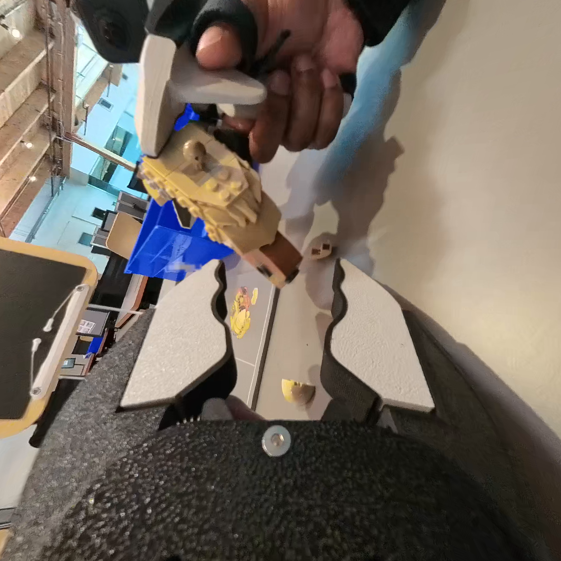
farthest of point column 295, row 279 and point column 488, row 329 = point column 295, row 279
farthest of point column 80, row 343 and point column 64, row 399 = point column 80, row 343
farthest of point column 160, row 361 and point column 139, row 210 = point column 139, row 210
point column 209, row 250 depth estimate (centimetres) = 32.6
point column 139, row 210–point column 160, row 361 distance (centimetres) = 322.0
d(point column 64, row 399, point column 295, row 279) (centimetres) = 276.5
